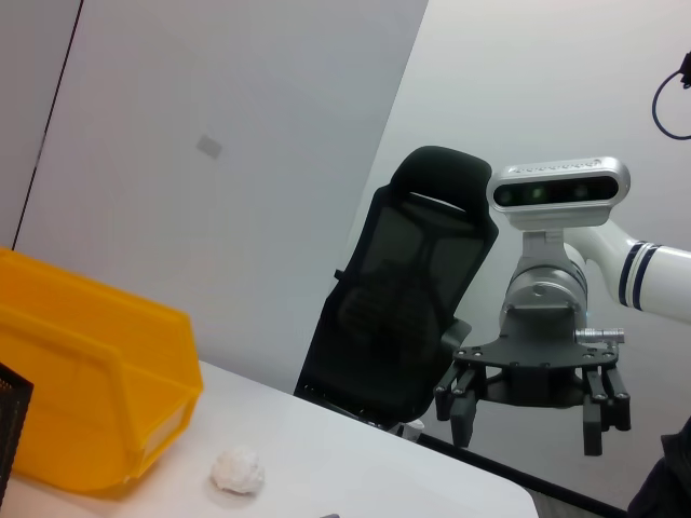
Question: Say the depth of the paper ball near (x=239, y=471).
[A] 1019 millimetres
[B] 556 millimetres
Answer: B

Question: Report the depth value at the surface at (x=503, y=432).
[A] 5157 millimetres
[B] 2675 millimetres
Answer: B

Question: Guess how far the surface at (x=394, y=271) is from the lens.
[A] 1486 millimetres
[B] 3953 millimetres
[C] 2423 millimetres
[D] 911 millimetres
Answer: C

Question: Determine the distance from the surface at (x=145, y=416) to the paper ball near (x=239, y=471).
[A] 212 millimetres
[B] 1005 millimetres
[C] 462 millimetres
[D] 98 millimetres
Answer: D

Question: Depth estimate for the surface at (x=648, y=192), please.
[A] 1321 millimetres
[B] 2427 millimetres
Answer: B

Question: Where along the depth axis is the surface at (x=26, y=63), counting from the camera?
[A] 725 millimetres
[B] 4508 millimetres
[C] 1333 millimetres
[D] 2451 millimetres
Answer: A

Question: For this image, determine the depth of the surface at (x=194, y=208).
[A] 258 millimetres
[B] 467 millimetres
[C] 844 millimetres
[D] 1526 millimetres
Answer: C

Question: Work out how far the surface at (x=145, y=416) is from the camera's viewpoint.
[A] 1018 millimetres
[B] 3143 millimetres
[C] 579 millimetres
[D] 1788 millimetres
Answer: C

